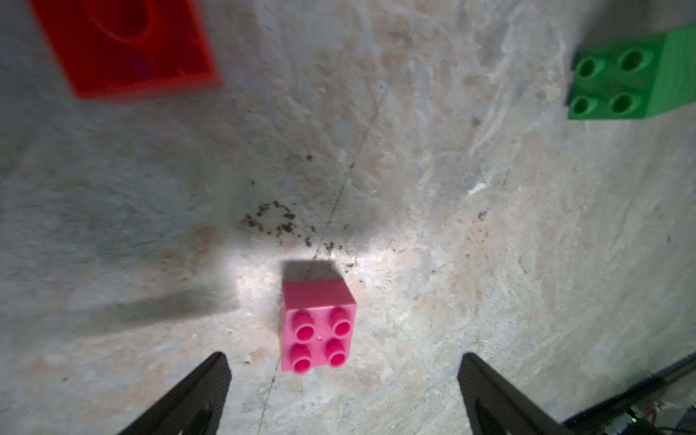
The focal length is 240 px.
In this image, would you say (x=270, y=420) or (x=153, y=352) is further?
(x=270, y=420)

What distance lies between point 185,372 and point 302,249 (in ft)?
0.255

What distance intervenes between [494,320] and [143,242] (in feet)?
0.708

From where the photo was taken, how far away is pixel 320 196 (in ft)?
0.354

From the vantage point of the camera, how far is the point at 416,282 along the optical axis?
0.467 ft

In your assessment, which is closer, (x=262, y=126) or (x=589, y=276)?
(x=262, y=126)

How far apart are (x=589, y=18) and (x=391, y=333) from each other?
0.621ft

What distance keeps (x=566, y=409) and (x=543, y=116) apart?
328 mm

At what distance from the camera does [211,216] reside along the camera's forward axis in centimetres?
9.6

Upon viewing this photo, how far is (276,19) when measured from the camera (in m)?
0.083

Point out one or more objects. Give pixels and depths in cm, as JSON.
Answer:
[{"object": "pink brick", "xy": [319, 331], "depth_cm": 10.9}]

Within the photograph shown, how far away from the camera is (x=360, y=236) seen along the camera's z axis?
0.120 metres

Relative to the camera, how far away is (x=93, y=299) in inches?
3.65

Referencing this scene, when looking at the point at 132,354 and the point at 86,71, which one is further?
the point at 132,354

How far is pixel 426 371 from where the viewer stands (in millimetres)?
173

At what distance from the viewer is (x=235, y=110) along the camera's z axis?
8.7 centimetres

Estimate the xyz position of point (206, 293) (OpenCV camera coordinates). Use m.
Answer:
(-0.059, 0.029, 0.106)

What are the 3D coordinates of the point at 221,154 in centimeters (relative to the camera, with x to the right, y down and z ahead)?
(-4.5, -2.3, 9.1)
